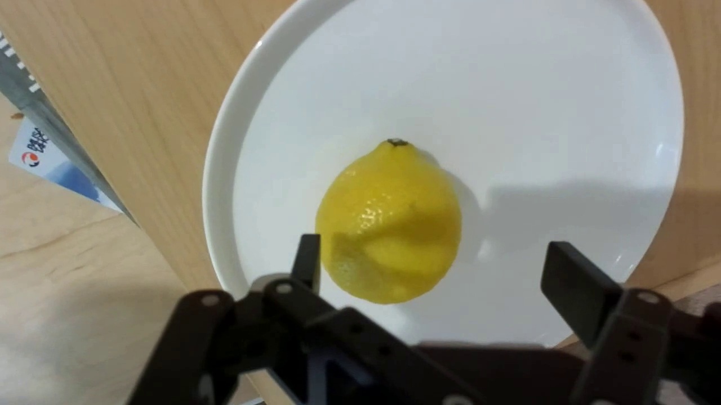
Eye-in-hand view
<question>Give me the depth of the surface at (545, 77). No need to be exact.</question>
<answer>Around 21 centimeters</answer>
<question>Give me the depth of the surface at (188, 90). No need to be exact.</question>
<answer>Around 19 centimeters</answer>
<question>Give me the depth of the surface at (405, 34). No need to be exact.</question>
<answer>Around 19 centimeters</answer>
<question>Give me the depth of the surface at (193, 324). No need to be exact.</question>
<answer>Around 10 centimeters</answer>
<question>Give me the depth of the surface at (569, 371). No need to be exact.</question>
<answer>Around 9 centimeters</answer>
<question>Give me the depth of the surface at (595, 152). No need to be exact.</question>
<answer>Around 24 centimeters</answer>
